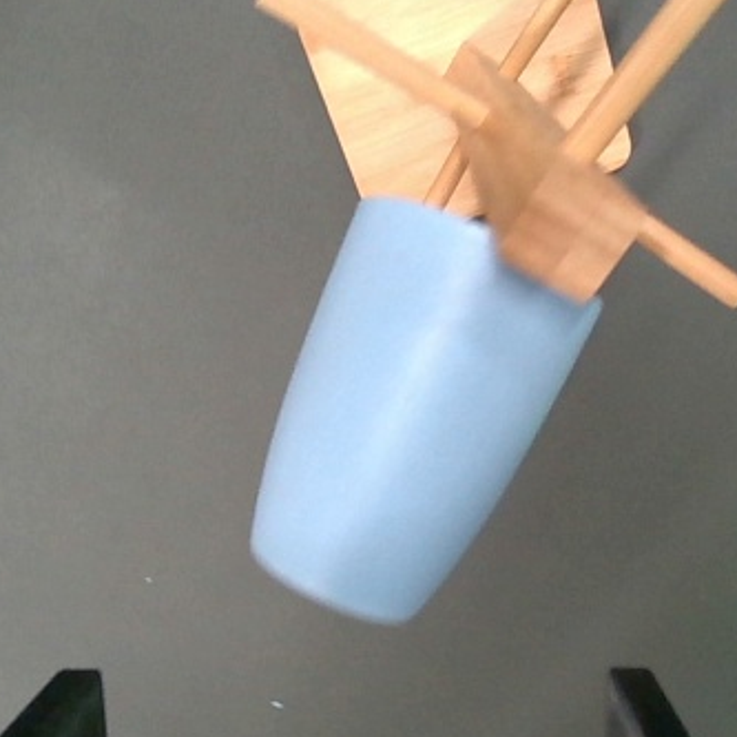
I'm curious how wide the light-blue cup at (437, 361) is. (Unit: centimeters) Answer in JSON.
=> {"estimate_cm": 6.7}
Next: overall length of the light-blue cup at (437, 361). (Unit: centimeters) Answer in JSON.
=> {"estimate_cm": 10.5}
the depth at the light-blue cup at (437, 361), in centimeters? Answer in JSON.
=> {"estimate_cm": 21.7}
